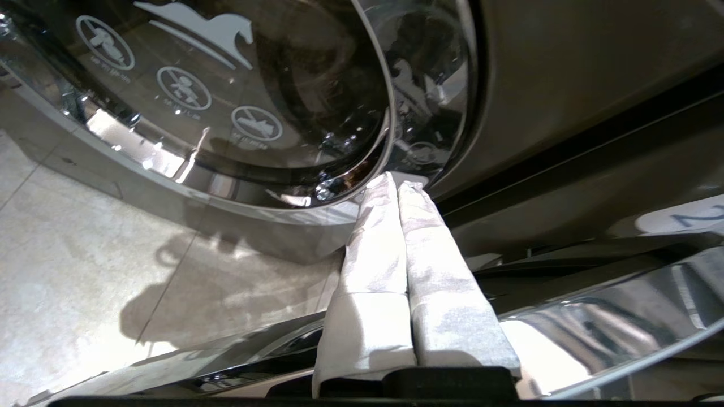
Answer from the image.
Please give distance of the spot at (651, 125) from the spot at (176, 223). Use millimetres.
860mm.

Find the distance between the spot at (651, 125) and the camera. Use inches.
12.0in.

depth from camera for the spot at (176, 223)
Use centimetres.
84.1cm.

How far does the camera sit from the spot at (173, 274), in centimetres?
80.3cm.

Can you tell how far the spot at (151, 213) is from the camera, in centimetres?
82.3cm.

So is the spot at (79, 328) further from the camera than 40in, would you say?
No.

